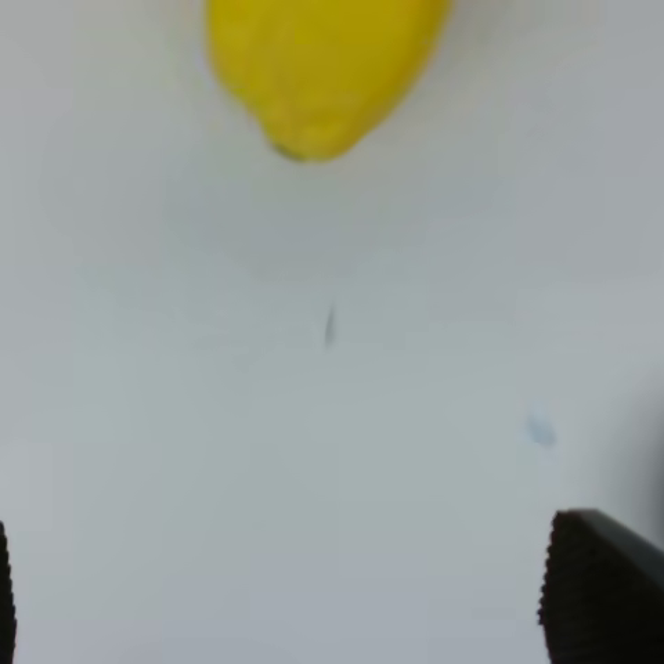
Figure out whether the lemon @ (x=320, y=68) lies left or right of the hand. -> right
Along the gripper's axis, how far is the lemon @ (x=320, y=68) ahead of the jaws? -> about 10.6 centimeters
